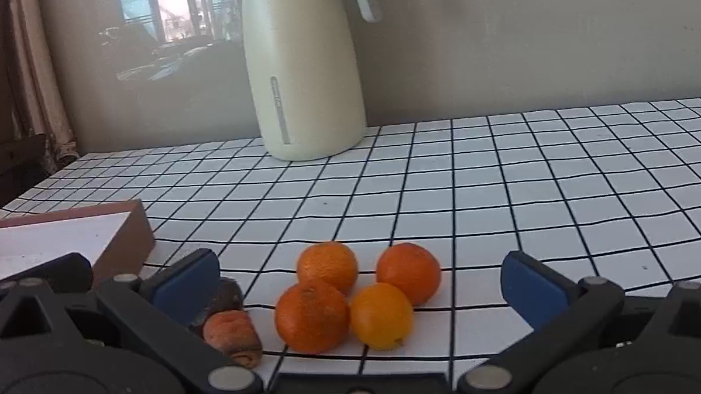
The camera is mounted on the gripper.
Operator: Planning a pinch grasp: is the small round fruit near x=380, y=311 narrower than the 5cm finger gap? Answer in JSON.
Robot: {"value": true}
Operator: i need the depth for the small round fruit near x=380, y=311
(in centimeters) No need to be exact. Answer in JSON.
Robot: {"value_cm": 21}
